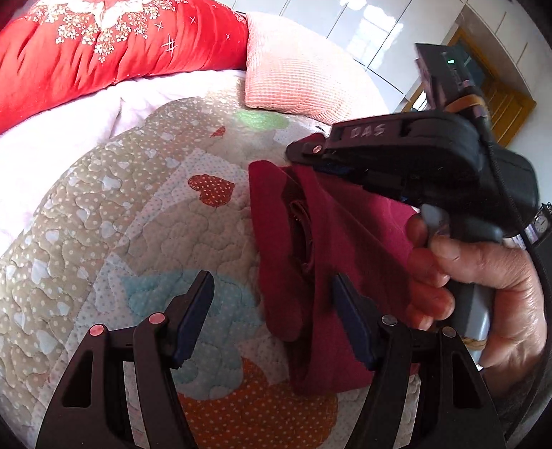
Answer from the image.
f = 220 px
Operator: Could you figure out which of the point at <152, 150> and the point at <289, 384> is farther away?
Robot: The point at <152, 150>
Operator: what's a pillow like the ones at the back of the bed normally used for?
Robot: It's used to support the head when lying down.
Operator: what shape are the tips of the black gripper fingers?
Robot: Tapered with rounded ends
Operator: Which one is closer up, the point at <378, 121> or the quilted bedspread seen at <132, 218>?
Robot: The point at <378, 121>
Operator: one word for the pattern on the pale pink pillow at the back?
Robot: Dotted
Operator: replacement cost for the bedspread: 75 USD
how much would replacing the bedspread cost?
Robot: Replacing it would cost 75 USD.
